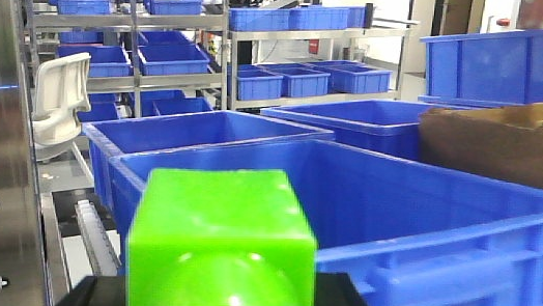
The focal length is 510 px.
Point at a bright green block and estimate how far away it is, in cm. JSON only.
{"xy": [220, 237], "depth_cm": 9.3}
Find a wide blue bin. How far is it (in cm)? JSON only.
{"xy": [425, 237], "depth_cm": 34.5}
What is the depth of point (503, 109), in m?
0.83
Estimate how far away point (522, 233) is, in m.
0.37
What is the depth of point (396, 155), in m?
0.86
